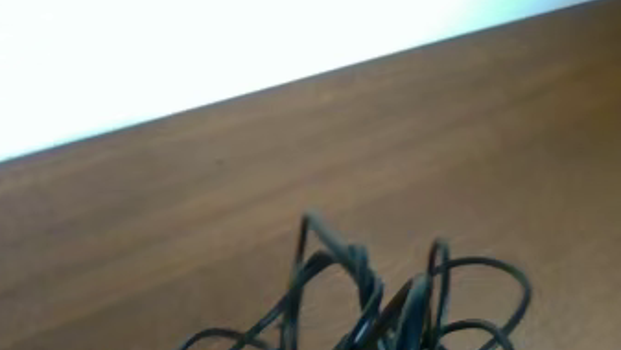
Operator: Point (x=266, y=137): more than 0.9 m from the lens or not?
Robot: Nope
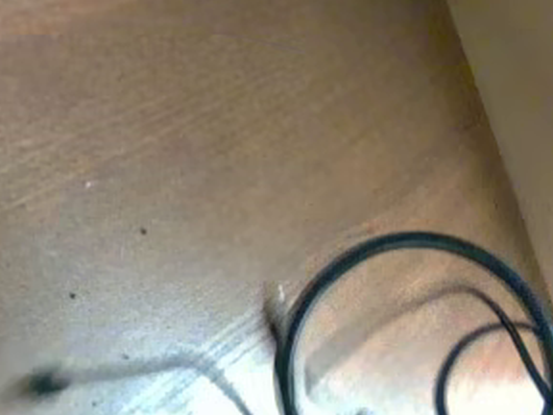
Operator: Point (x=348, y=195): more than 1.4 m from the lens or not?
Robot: Nope
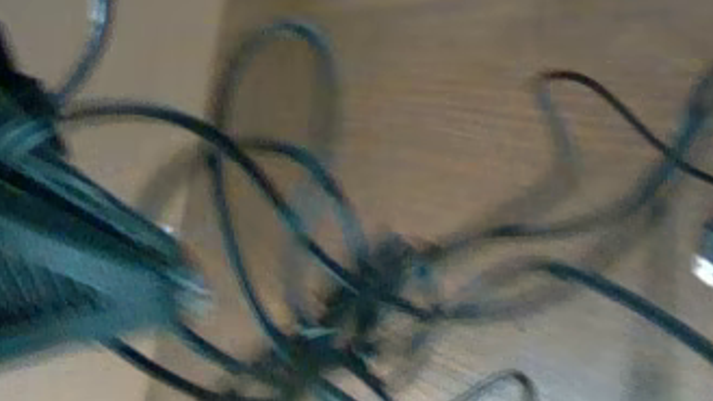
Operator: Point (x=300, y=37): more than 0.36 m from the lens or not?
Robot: Yep
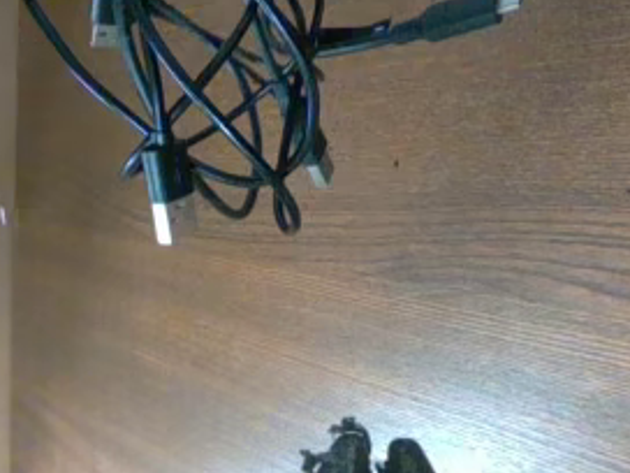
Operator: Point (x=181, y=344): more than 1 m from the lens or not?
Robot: Nope
